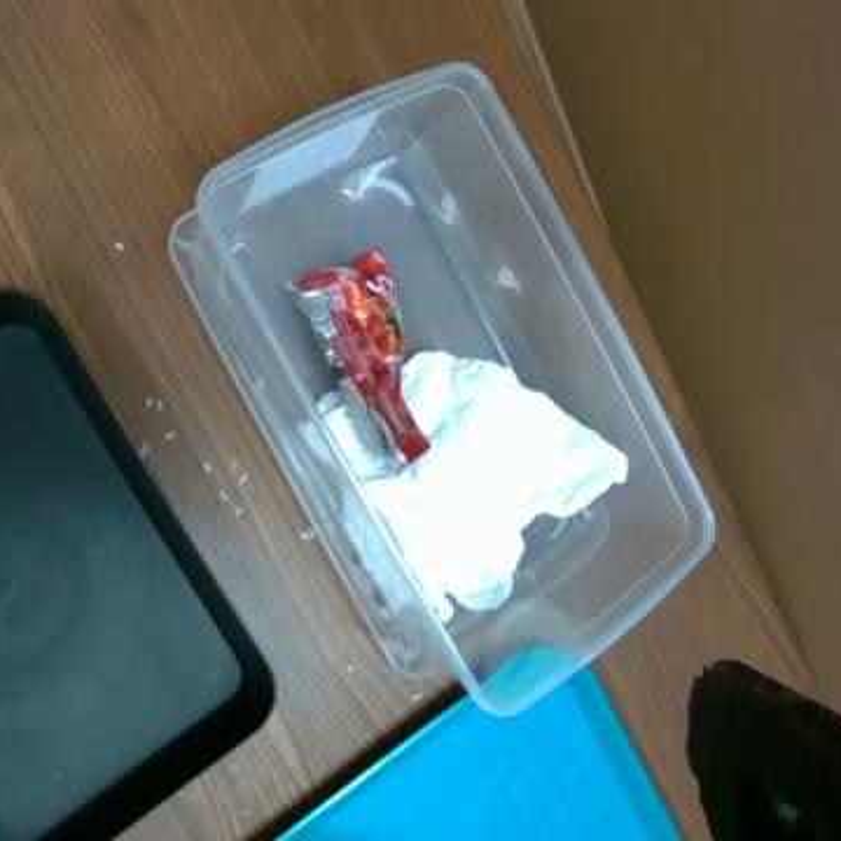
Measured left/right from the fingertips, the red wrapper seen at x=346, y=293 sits 0.008 m right.
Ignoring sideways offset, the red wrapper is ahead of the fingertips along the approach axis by 0.382 m.
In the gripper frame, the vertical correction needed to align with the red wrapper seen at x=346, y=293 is 0.061 m down.
